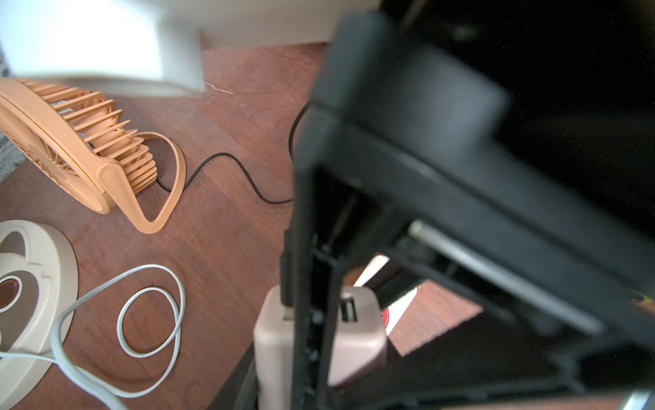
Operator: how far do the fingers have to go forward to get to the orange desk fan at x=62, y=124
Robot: 13.4 centimeters.
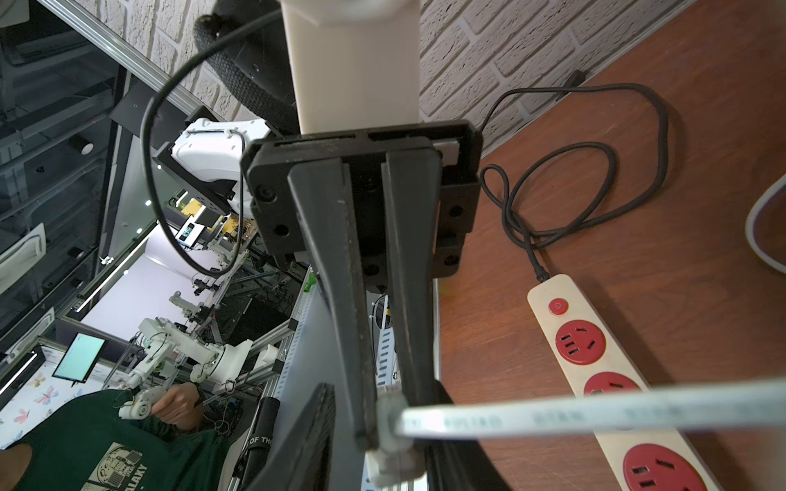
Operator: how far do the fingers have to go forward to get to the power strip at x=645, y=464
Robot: 3.7 centimeters.
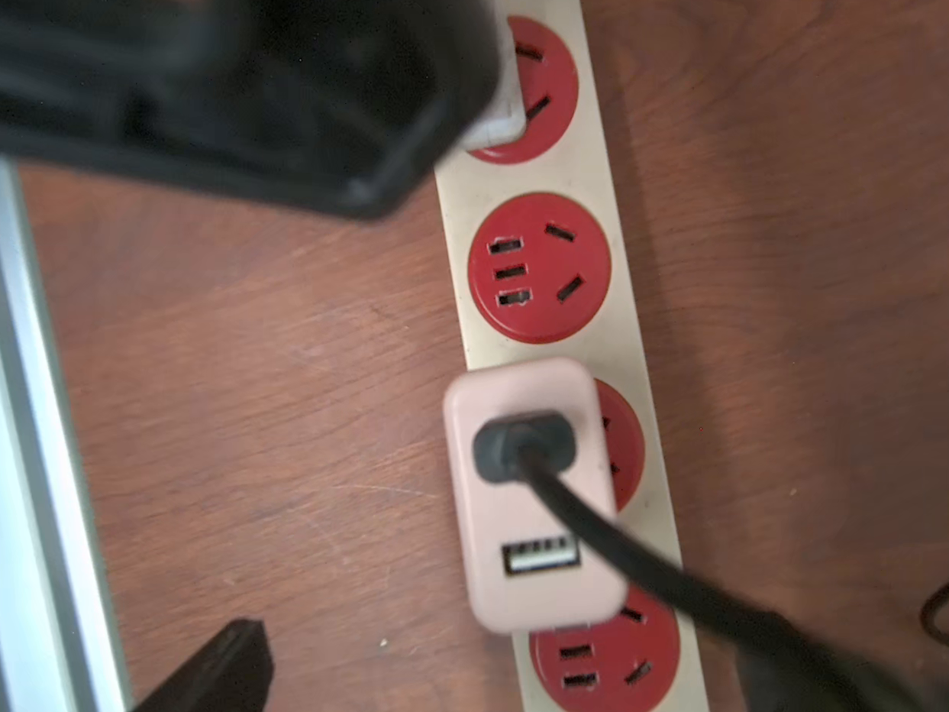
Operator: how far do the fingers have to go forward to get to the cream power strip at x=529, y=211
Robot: 6.9 centimeters.
